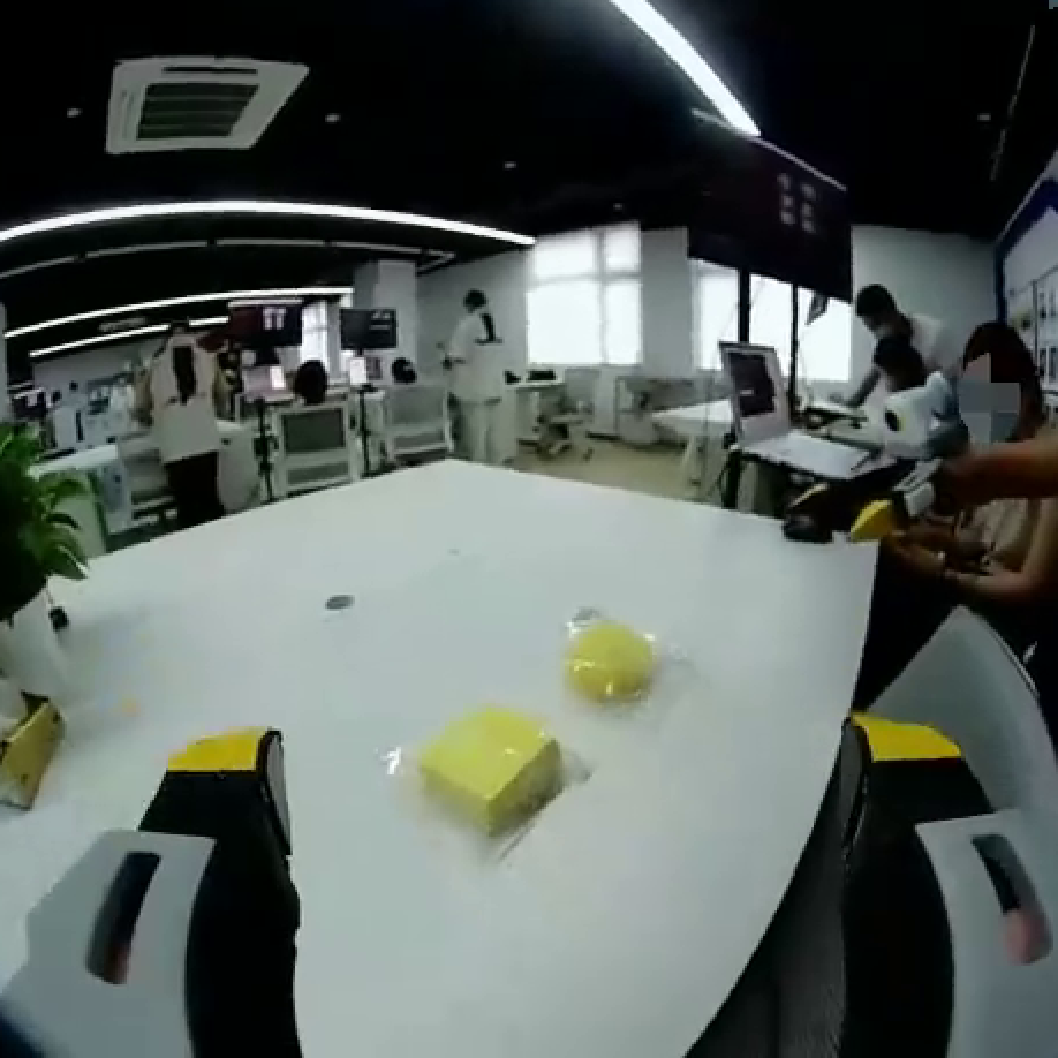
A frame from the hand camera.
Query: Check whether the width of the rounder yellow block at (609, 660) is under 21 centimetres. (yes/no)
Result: yes
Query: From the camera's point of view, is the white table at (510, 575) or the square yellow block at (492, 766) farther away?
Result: Farther: the white table
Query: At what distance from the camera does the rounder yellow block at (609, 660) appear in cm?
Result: It's roughly 43.1 centimetres from the lens.
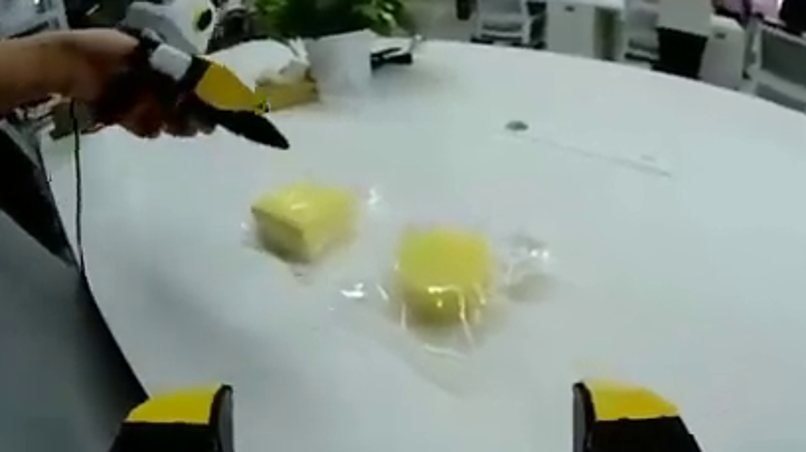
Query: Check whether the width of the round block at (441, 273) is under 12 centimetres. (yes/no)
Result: yes
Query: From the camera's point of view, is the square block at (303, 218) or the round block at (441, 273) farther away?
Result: Farther: the square block
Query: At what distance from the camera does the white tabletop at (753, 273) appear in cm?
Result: It's roughly 29.9 centimetres from the lens.
